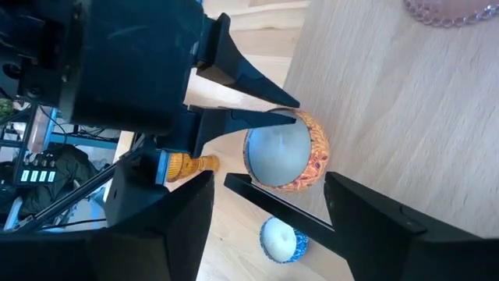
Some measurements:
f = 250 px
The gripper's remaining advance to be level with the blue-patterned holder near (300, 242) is 159 millimeters.
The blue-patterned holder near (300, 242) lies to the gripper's right.
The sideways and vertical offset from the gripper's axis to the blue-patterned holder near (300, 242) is 55 millimeters right and 179 millimeters down.
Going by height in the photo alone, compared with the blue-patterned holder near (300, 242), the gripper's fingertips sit higher.
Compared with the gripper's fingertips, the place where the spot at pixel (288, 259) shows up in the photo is lower.
